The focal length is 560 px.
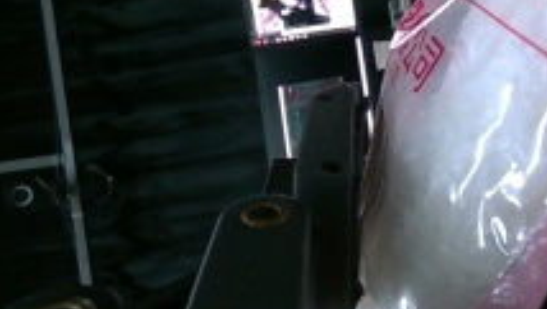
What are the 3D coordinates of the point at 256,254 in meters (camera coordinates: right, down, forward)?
(-0.002, 0.012, 0.069)

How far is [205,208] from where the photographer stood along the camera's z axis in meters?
2.627

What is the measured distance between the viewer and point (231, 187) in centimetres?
257.4

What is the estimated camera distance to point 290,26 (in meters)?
1.794

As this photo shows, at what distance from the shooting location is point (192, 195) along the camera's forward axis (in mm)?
2637

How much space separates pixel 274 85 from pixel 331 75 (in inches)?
8.04

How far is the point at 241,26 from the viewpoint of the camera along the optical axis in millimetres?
2448

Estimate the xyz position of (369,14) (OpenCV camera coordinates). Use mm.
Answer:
(308, -451, 1741)

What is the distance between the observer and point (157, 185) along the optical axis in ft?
8.757

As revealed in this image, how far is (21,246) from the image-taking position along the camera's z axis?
291.3 cm

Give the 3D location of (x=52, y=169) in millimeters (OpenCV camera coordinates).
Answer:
(-1007, 67, 2803)

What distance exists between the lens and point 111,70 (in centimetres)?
265.0

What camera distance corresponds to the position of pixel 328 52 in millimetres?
1816
